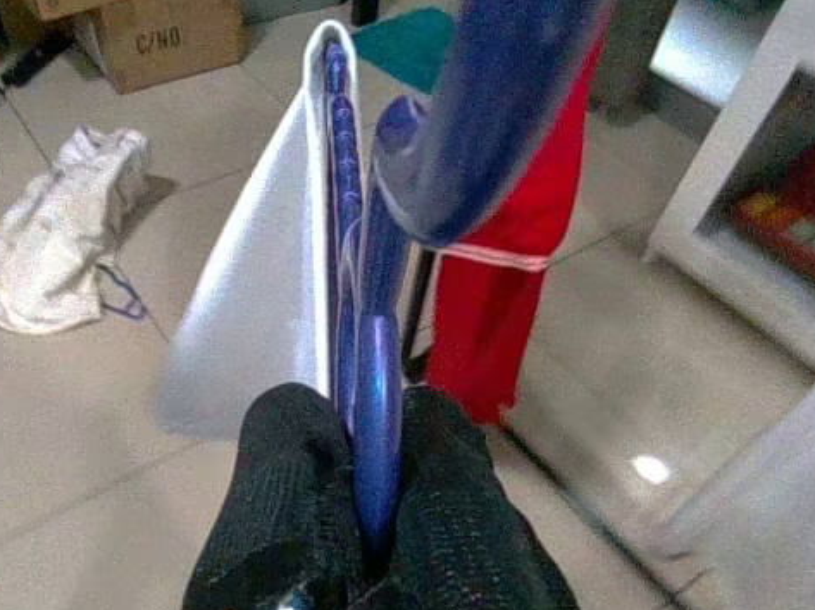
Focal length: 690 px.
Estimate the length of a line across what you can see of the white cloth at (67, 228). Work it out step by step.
Real span ~ 22.0 cm
Endpoints: (9, 209), (117, 246)
Span in pixels = sqrt((117 - 9)**2 + (246 - 209)**2) = 114 px
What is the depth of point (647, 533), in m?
0.991
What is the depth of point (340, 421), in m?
0.083
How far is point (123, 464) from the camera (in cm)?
101.5
